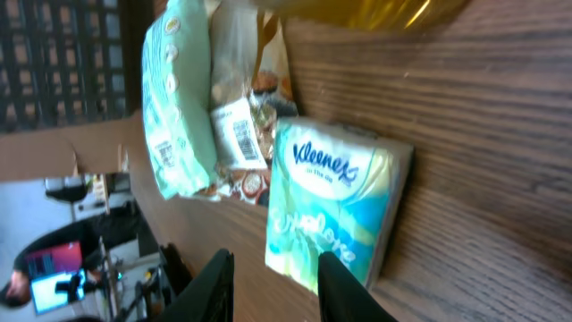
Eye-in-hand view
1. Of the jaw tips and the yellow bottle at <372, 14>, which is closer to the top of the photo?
The yellow bottle at <372, 14>
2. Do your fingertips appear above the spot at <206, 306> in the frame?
Yes
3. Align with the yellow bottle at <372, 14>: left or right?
Right
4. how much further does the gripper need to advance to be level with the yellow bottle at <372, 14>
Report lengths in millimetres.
53 millimetres
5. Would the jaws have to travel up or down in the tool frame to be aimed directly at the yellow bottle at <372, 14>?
Up
